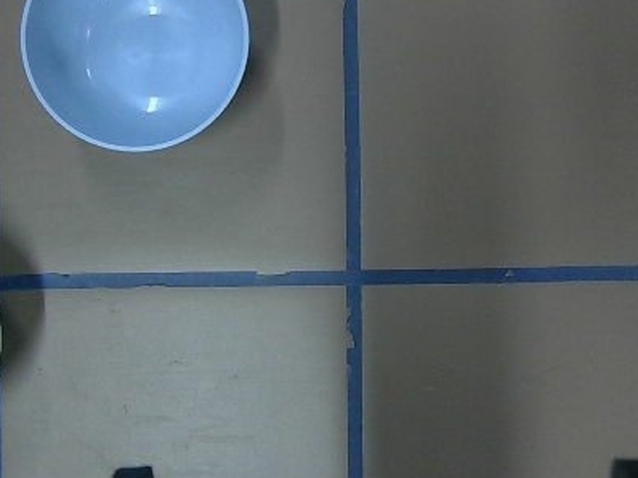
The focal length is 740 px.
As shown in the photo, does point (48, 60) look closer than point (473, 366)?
Yes

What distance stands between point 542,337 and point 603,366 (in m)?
0.044

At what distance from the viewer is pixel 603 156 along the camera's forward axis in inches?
19.17

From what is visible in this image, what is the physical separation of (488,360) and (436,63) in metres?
0.199

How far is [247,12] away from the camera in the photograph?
48.7 centimetres

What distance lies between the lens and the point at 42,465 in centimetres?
50.2

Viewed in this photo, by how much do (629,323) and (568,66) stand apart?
0.569ft

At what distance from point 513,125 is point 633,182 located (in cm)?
8.7

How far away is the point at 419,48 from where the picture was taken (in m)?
0.486

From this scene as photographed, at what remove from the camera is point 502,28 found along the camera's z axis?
48.5 centimetres

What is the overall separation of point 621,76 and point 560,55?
0.042m

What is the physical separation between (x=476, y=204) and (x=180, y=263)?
200 mm

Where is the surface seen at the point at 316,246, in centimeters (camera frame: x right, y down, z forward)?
(-0.2, 0.5, 49.3)

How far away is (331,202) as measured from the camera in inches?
19.35

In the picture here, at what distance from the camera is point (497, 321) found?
0.492m

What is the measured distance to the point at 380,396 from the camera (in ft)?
1.627

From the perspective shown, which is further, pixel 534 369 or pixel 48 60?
pixel 534 369

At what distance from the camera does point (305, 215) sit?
492 mm

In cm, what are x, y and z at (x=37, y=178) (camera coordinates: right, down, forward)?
(-18.7, -4.0, 49.4)

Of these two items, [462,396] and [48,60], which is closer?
[48,60]

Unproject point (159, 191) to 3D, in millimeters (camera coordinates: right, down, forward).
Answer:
(-106, -31, 493)
